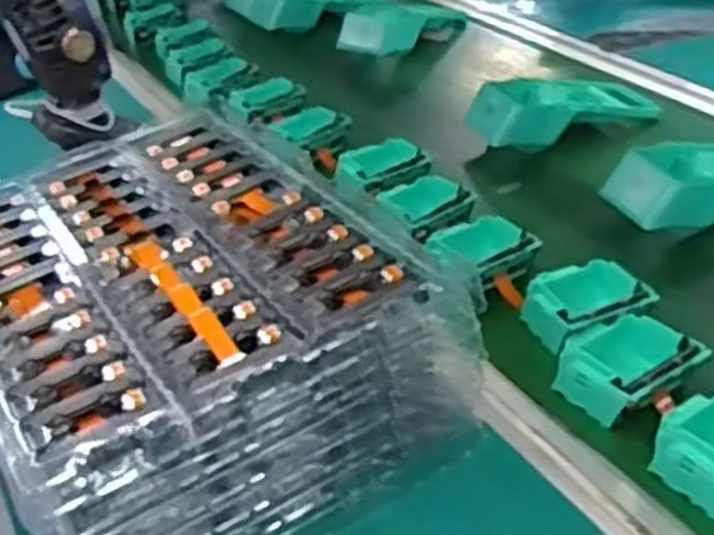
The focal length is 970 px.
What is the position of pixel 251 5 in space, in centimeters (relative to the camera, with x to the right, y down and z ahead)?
(-15.1, -37.2, 139.9)

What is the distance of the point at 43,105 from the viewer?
40.44 inches

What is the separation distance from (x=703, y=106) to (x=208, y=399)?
0.714m

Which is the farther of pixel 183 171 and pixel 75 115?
pixel 75 115

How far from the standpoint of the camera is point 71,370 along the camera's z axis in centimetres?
55.0

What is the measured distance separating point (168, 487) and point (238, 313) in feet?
0.362

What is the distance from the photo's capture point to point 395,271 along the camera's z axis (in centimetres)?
57.6

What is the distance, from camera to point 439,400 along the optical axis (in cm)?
60.9

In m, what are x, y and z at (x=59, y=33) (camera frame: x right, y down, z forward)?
(-0.285, -0.223, 0.931)

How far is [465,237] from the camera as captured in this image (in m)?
0.813

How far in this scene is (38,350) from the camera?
57.7 centimetres

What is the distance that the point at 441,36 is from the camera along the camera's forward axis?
4.391ft

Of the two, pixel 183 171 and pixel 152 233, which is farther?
pixel 183 171

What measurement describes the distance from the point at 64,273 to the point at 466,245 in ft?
1.069

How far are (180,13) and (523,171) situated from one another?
0.674 m

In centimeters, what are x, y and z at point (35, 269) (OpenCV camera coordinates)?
(-22.2, 0.1, 66.2)

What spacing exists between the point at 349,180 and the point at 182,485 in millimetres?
438

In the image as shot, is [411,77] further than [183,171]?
Yes

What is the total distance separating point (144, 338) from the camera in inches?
22.19

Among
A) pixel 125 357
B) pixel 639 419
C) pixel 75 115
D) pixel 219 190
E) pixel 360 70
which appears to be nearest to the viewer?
pixel 125 357

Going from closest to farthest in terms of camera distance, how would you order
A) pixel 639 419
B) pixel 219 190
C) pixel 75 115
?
pixel 639 419 < pixel 219 190 < pixel 75 115

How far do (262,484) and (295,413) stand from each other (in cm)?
4.7

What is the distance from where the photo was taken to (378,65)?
1.215 m
